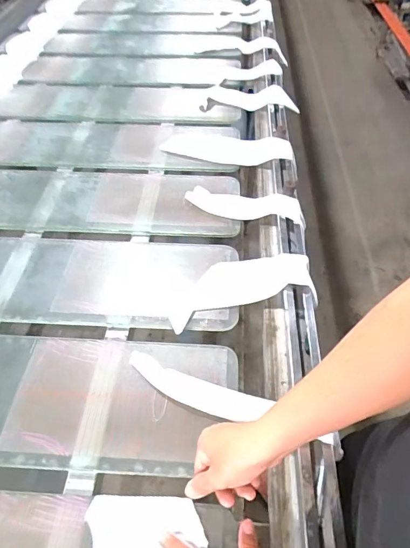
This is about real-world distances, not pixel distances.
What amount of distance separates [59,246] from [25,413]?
340 millimetres

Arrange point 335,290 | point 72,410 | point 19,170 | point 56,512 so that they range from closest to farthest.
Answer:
point 56,512
point 72,410
point 19,170
point 335,290

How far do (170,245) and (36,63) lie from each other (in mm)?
1029

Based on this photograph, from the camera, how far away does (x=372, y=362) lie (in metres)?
0.362

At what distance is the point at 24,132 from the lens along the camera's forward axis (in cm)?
105.4

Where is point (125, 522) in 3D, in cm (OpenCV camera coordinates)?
(-9.7, 30.5, 48.8)

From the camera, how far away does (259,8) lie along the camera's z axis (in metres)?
1.654

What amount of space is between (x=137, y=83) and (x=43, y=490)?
1.151 m

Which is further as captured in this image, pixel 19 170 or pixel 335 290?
pixel 335 290

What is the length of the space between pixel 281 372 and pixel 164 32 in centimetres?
151.5

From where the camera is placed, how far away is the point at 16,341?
65.3 cm

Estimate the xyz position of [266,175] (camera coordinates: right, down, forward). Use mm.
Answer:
(149, -237, 962)

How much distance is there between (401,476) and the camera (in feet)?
1.060

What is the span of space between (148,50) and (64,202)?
0.873m

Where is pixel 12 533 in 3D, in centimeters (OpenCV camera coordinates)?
(-23.2, 31.1, 47.7)

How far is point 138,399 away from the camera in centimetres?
58.8

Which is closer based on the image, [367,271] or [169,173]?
[169,173]

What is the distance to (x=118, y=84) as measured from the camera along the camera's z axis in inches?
48.71

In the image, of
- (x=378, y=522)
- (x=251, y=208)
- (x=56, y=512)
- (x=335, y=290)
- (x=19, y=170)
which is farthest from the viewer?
(x=335, y=290)

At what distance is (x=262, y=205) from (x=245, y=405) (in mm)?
445

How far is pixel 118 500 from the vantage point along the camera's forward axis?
0.505 m

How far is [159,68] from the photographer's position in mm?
1351

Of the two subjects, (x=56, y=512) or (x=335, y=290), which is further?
(x=335, y=290)
